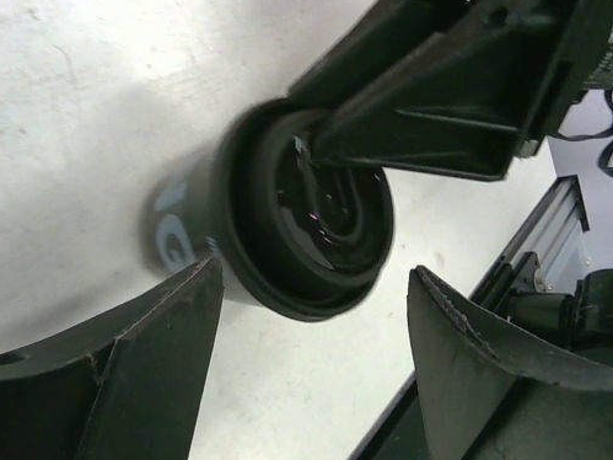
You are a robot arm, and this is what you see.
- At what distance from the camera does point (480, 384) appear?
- About 0.075m
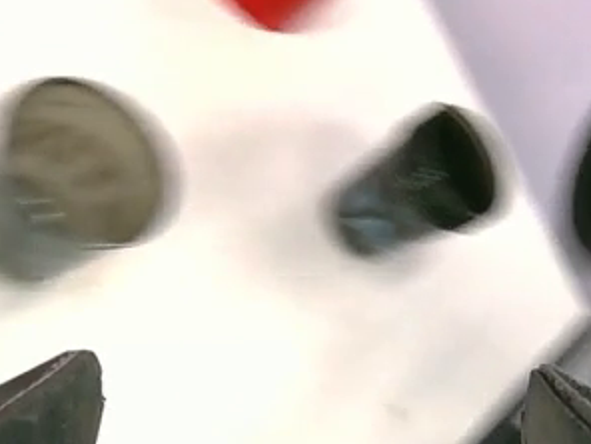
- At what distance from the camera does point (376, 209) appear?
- About 0.562m
